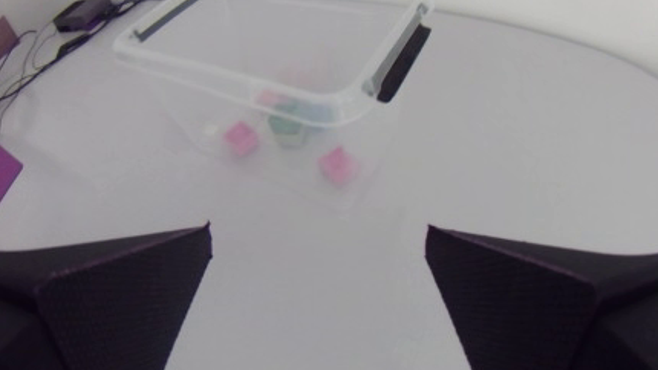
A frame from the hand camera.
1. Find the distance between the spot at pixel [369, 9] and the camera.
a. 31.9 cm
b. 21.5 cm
a
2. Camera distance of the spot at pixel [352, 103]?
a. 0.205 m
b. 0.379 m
a
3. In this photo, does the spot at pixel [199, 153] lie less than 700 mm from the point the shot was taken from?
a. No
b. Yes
b
